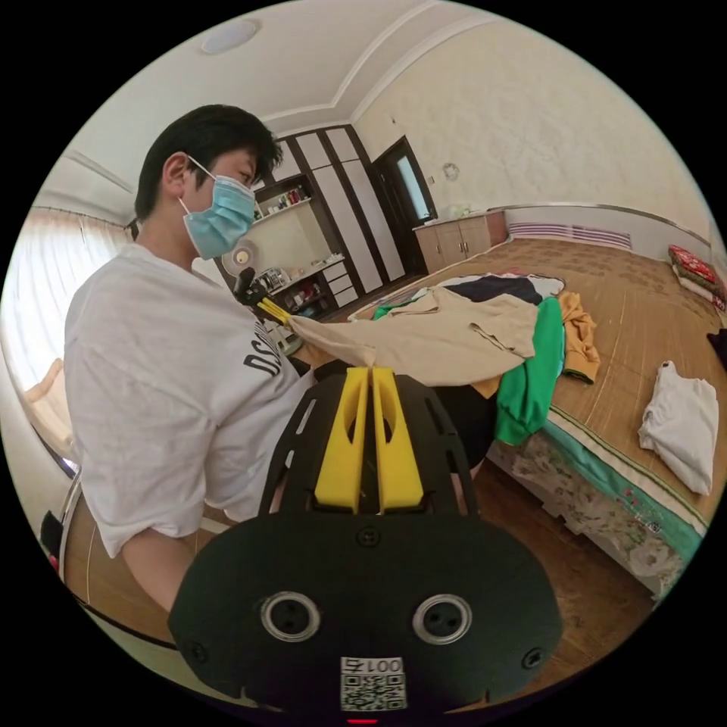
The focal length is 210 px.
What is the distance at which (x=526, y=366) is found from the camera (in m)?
0.400

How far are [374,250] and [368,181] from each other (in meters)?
1.173

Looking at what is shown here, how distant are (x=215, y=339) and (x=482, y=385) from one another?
1.656 ft

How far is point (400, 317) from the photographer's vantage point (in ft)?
2.396

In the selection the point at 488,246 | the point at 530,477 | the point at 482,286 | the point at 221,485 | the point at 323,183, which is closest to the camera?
the point at 221,485

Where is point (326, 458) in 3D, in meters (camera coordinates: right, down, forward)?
(-0.014, 0.030, 0.070)

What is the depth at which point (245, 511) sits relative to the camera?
28.3 centimetres

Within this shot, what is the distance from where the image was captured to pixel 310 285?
3.151 metres

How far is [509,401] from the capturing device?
0.392 meters

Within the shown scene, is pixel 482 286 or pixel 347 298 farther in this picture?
pixel 347 298

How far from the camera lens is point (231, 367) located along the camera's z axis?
0.848ft

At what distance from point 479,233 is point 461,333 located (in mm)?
1856

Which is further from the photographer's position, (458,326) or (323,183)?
(323,183)

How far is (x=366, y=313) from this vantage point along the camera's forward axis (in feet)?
3.987

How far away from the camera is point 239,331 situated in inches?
11.59

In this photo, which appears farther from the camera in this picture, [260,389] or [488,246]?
[488,246]

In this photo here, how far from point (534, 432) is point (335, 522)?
53.1cm

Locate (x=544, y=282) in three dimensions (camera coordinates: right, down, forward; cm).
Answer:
(67.3, -33.1, 58.7)

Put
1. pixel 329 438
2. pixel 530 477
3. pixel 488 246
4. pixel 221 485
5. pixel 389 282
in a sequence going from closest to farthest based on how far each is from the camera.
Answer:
1. pixel 329 438
2. pixel 221 485
3. pixel 530 477
4. pixel 488 246
5. pixel 389 282

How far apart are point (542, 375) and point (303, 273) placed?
3.417 m

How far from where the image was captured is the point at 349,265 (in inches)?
121.70

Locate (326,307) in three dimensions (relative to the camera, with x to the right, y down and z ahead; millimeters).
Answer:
(-630, -1041, 3370)

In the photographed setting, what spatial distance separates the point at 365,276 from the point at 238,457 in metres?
3.454
